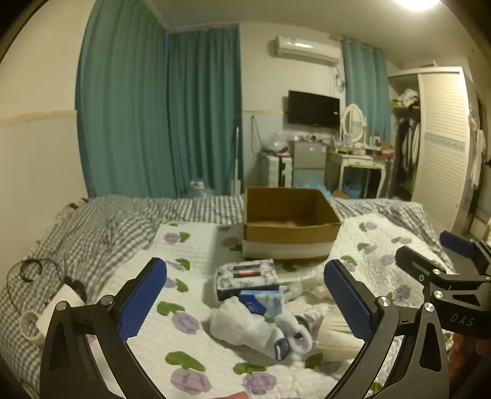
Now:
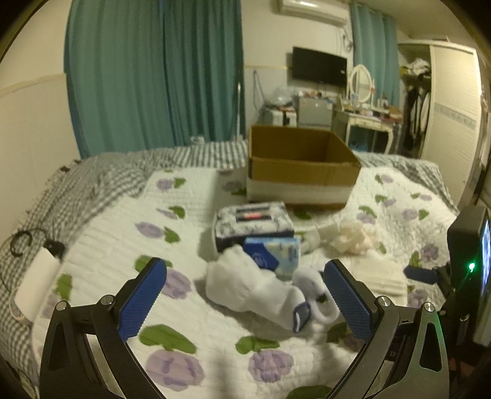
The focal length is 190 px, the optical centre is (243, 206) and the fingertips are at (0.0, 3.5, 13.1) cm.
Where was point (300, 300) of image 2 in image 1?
[280, 336]
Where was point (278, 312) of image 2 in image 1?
[265, 345]
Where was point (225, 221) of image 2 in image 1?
[224, 277]
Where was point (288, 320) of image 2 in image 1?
[272, 351]
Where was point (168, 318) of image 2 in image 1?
[184, 347]
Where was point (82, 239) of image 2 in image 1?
[110, 285]
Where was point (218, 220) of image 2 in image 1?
[219, 275]
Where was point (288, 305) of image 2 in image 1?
[271, 340]
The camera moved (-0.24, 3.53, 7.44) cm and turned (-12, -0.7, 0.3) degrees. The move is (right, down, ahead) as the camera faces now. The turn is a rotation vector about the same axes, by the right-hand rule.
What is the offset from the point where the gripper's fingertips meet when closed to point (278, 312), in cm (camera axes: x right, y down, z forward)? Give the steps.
In image 1: (265, 345)
Lens distortion: too large to triangulate
Depth ≈ 16.6 cm
Right of the camera ≈ 3.5 cm
Down from the camera ≈ 10.5 cm
From the fingertips = (right, down, depth) - fingertips = (3.5, 10.5, 16.6) - (0.0, 3.5, 13.1) = (3.5, 7.0, 3.5) cm
Between the fingers? no
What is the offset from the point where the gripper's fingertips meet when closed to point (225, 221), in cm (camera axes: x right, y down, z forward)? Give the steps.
In image 1: (224, 277)
Lens distortion: too large to triangulate
Depth ≈ 27.5 cm
Right of the camera = (x - centre x) * depth / focal length = (225 - 243) * 27.5 / 190 = -2.6 cm
Down from the camera = (y - centre y) * depth / focal length = (221 - 206) * 27.5 / 190 = 2.2 cm
From the fingertips = (right, down, depth) - fingertips = (-2.6, 2.2, 27.5) - (0.0, 3.5, 13.1) = (-2.6, -1.3, 14.4) cm
Between the fingers? no
